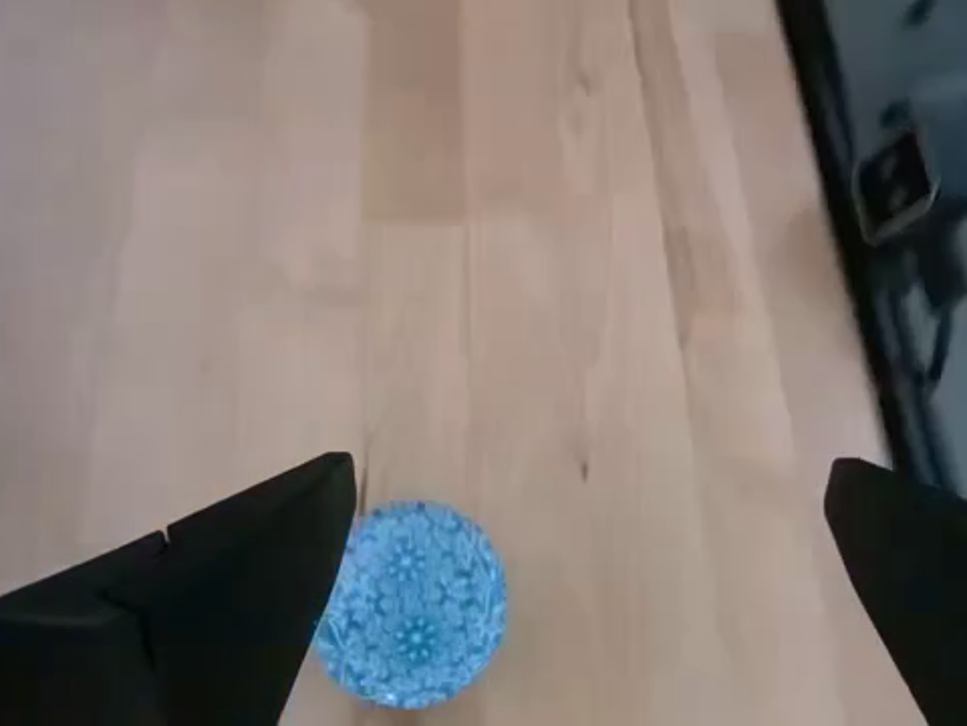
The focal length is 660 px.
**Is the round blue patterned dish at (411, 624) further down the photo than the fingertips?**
yes

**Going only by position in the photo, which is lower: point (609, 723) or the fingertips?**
point (609, 723)

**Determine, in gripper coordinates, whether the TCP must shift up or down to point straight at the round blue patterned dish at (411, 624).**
down

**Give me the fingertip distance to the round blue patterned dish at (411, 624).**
4.8 inches

